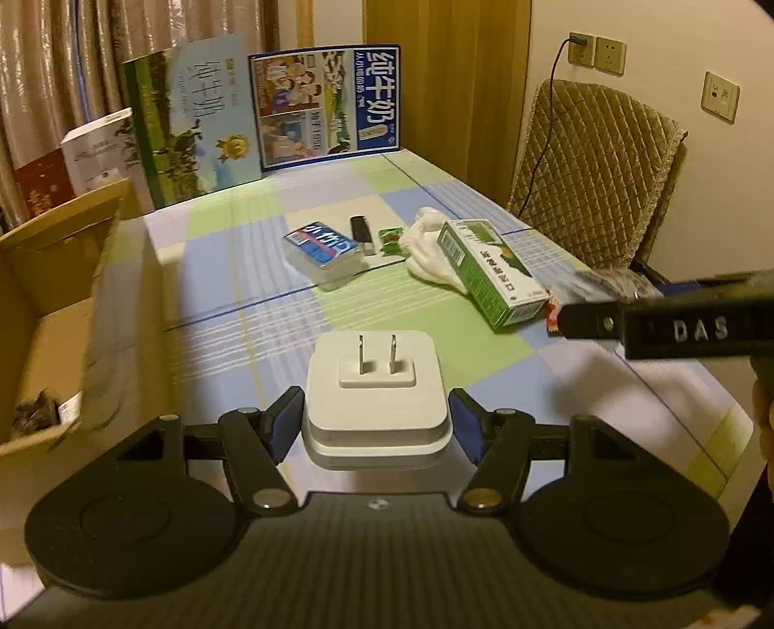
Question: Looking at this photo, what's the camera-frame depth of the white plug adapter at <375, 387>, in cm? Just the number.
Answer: 13.7

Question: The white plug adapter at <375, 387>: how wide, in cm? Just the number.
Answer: 5.3

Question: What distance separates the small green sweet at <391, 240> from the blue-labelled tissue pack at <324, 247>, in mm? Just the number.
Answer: 84

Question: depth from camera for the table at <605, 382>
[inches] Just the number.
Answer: 10.4

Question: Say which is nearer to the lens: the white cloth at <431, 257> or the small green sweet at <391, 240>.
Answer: white cloth

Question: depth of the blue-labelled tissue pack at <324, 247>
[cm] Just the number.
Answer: 36.9

